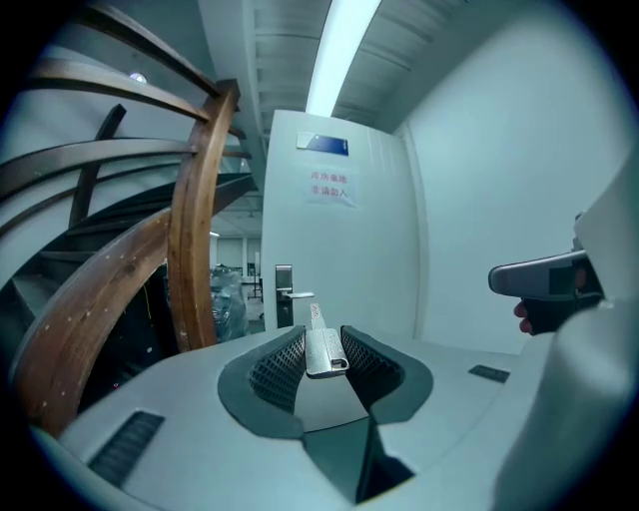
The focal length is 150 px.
pixel of the lock - (284,297)
